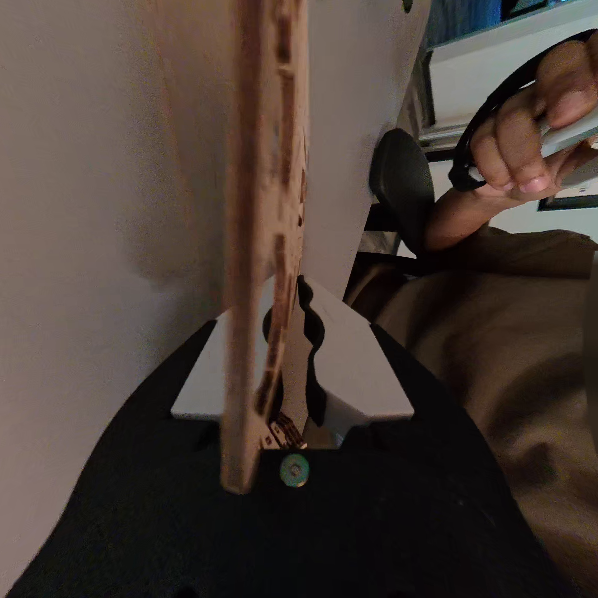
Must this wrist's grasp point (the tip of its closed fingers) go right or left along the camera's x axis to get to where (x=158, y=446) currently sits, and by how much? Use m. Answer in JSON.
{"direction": "left", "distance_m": 0.032}

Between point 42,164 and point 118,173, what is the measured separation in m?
0.02

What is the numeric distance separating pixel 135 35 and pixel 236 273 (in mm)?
93

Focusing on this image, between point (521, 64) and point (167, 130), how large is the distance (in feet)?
9.85

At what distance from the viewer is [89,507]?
48 millimetres

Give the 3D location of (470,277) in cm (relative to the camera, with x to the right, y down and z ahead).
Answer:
(24.5, -3.1, 35.8)

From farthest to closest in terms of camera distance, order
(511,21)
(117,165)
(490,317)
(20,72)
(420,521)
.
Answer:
(511,21), (490,317), (117,165), (20,72), (420,521)

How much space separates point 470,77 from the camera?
6.854ft

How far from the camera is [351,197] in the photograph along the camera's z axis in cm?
23.6

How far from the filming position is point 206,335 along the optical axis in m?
0.09

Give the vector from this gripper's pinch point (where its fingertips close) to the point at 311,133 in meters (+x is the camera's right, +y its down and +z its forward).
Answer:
(0.009, -0.101, 0.022)

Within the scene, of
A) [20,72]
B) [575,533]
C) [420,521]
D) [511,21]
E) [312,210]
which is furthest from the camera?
[511,21]

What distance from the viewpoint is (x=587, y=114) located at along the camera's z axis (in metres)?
0.12

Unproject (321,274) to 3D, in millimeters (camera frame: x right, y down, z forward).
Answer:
(20, -22, 221)

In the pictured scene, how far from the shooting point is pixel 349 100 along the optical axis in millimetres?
202

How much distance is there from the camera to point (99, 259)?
0.307 ft

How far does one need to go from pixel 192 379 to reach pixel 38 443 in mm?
71

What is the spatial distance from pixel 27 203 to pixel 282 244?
80mm

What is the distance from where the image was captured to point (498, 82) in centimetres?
203.9

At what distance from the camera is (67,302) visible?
0.291 ft

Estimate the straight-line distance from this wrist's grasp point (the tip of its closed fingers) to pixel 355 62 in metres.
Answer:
0.18

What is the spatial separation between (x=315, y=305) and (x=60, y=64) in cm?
11.2

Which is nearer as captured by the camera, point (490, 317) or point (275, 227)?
point (275, 227)

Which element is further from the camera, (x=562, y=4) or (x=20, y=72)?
(x=562, y=4)

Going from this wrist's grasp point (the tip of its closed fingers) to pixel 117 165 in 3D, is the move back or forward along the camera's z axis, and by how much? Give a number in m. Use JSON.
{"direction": "back", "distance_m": 0.061}

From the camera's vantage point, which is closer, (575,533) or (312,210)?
(312,210)

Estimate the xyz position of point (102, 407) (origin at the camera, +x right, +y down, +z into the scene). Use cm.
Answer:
(-8.2, 4.5, 10.4)
